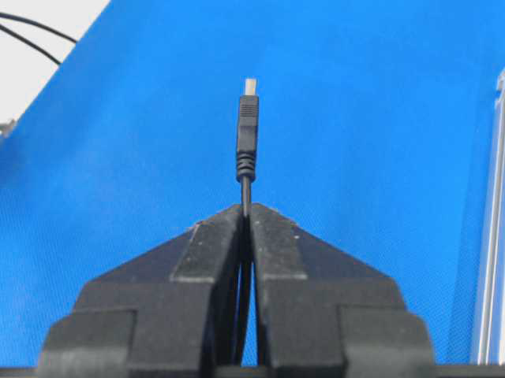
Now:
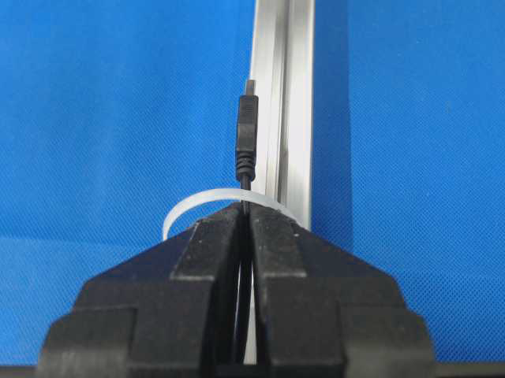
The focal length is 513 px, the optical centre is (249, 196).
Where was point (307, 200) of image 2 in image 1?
out of view
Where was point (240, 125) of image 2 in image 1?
moved
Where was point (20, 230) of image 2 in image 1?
out of view
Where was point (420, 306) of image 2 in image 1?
out of view
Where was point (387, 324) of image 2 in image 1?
on the gripper
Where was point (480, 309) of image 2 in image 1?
out of view
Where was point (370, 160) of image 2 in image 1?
out of view
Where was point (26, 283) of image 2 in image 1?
out of view
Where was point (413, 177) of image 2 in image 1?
out of view
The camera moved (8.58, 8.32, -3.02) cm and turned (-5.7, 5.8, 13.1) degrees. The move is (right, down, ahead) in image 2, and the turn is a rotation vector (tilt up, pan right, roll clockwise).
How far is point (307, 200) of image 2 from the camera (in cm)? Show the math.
Same point in image 1: out of view, so can't triangulate
Estimated depth ≈ 21.7 cm
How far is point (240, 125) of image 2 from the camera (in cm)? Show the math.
Same point in image 1: it moved, so can't triangulate
Estimated depth ≈ 17.0 cm
